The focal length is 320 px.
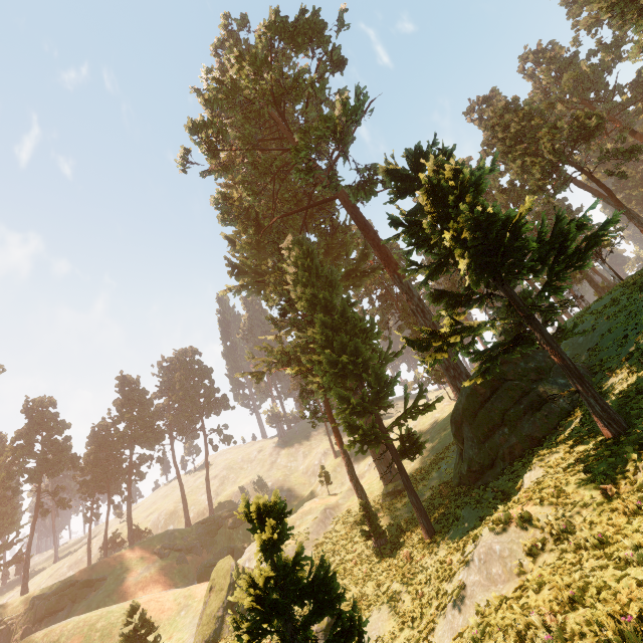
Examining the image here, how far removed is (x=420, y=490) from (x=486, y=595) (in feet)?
65.0

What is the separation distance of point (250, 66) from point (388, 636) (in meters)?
38.7

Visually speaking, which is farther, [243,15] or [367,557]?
[243,15]

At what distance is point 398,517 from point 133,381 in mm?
57894

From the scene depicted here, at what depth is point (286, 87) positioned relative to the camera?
101 ft

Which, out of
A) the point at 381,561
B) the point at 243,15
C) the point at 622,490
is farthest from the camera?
the point at 243,15

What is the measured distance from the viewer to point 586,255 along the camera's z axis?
13.3 metres

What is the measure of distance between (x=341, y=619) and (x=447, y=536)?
12.9 metres

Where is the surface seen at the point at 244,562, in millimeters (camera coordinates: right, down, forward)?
(-8569, 26827, 35844)

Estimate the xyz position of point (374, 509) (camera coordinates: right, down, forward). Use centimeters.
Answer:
(509, 1819, 3105)

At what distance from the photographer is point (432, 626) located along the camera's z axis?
39.7 ft

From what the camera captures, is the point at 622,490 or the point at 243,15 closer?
the point at 622,490

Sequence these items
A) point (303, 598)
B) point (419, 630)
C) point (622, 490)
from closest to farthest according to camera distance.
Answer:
1. point (303, 598)
2. point (622, 490)
3. point (419, 630)

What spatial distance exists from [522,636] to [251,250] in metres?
44.7

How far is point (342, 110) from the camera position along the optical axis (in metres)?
20.1

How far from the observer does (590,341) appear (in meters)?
23.4

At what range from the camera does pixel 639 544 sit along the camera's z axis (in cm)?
706

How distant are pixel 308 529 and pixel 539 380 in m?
26.3

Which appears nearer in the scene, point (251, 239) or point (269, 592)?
point (269, 592)

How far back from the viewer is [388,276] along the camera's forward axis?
169 ft

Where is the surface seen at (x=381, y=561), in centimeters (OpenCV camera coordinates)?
(398, 1594, 2139)

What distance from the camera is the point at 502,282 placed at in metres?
13.6

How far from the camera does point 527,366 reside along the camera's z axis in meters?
20.0
